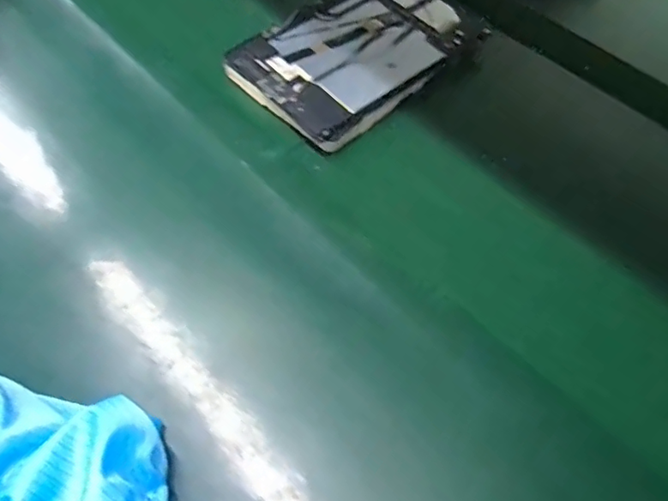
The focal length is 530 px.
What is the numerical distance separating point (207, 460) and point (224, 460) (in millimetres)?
12

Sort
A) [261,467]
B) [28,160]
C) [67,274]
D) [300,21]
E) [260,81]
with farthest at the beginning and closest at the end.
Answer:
[67,274], [28,160], [300,21], [260,81], [261,467]

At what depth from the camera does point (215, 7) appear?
51.75 inches

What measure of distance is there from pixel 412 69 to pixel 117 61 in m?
0.315

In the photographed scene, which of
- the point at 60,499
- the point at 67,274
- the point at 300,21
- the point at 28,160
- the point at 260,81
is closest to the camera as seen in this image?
the point at 60,499

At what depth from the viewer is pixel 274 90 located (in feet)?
1.607

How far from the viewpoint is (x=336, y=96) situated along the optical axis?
0.498 metres

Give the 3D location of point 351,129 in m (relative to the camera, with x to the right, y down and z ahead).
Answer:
(0.015, -0.113, 0.485)

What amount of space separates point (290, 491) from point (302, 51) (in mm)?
394

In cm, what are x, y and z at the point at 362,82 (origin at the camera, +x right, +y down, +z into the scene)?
(2.6, -16.2, 50.4)

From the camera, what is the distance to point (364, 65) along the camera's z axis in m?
0.515

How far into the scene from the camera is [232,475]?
13.80 inches

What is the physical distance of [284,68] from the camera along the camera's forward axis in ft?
1.667

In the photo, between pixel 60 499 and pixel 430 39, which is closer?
pixel 60 499

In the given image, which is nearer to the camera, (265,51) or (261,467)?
(261,467)

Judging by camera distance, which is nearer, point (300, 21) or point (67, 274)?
point (300, 21)

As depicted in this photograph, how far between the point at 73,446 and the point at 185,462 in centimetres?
8.1

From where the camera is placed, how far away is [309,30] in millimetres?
541

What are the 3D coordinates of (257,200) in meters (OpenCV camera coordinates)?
(-0.108, -0.072, 0.738)

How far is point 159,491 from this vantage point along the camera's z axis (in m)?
0.321

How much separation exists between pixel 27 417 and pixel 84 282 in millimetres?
452

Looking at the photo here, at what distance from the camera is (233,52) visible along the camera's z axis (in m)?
0.523

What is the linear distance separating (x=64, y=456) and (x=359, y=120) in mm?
345
